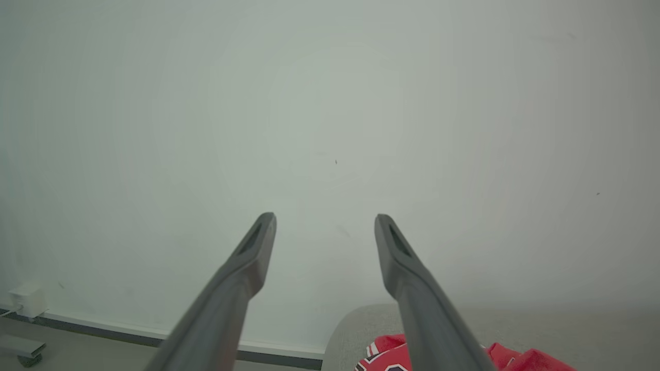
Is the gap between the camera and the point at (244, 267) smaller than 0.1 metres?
Yes
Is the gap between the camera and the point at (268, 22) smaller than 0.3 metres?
No
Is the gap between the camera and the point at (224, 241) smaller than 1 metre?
Yes
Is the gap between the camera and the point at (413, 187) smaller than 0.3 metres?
No
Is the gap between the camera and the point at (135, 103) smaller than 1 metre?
Yes
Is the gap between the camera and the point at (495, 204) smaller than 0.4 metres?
No
